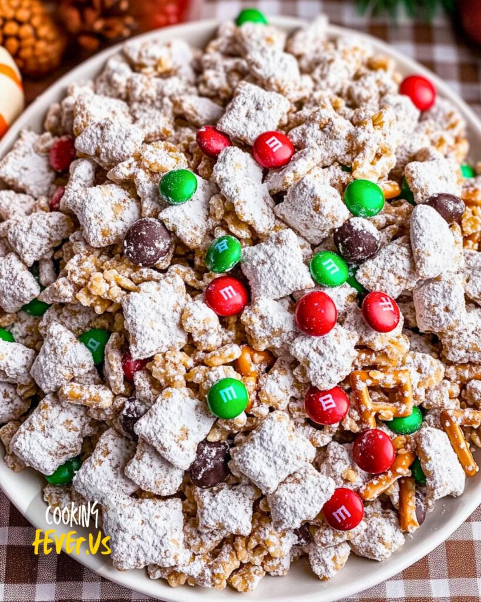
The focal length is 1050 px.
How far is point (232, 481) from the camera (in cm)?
32.2
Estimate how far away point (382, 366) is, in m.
0.32
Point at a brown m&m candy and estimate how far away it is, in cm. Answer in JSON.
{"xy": [357, 240], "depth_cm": 32.0}
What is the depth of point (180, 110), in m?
0.35
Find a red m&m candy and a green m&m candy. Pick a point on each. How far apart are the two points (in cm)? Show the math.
Red m&m candy: at (315, 314), depth ≈ 31.1 cm
Green m&m candy: at (227, 398), depth ≈ 30.7 cm
Difference in the image plane ≈ 3.6 cm
Depth difference = 31.1 - 30.7 = 0.4 cm
Total distance = √(difference in the image plane² + depth difference²) = √(3.6² + 0.4²) = 3.6 cm
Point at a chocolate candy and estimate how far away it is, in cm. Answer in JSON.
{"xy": [209, 464], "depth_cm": 31.6}
